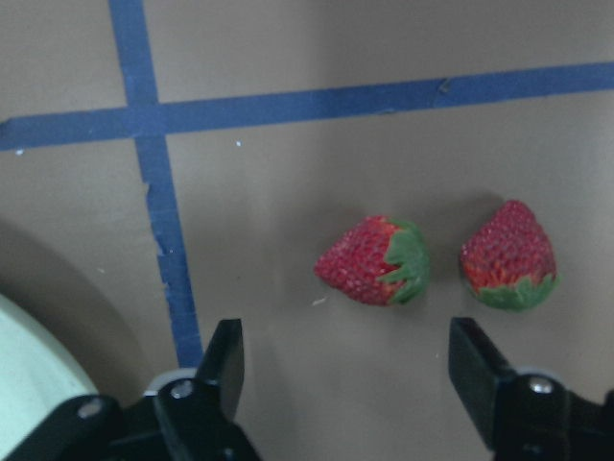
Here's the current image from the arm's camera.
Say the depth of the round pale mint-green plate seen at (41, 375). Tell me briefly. Somewhere near 14.9 cm.
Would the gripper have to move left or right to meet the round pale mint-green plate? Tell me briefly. Left.
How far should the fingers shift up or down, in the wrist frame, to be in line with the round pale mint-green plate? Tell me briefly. Target offset 0.8 cm down.
